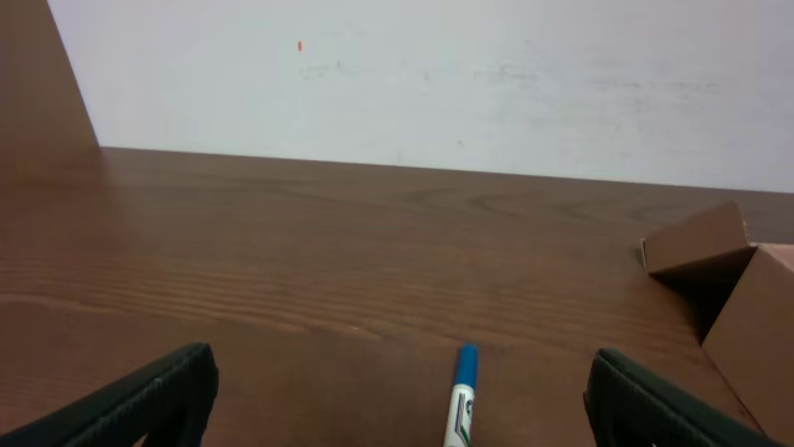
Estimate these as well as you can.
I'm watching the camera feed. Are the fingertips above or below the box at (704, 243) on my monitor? below
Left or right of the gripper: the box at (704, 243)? right
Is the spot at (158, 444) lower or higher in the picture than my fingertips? lower
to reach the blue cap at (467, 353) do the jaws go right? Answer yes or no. yes
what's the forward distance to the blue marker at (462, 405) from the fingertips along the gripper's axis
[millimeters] about 110 millimeters
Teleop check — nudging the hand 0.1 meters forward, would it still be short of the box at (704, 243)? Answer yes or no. yes
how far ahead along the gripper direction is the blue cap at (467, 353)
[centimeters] about 16.0 centimeters
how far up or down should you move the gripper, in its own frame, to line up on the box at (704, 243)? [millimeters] 86 millimeters down
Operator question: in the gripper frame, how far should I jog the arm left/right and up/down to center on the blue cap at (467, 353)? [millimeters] 51 millimeters to the right / 149 millimeters down
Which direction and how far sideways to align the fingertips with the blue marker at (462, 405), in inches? 1.6 inches to the right
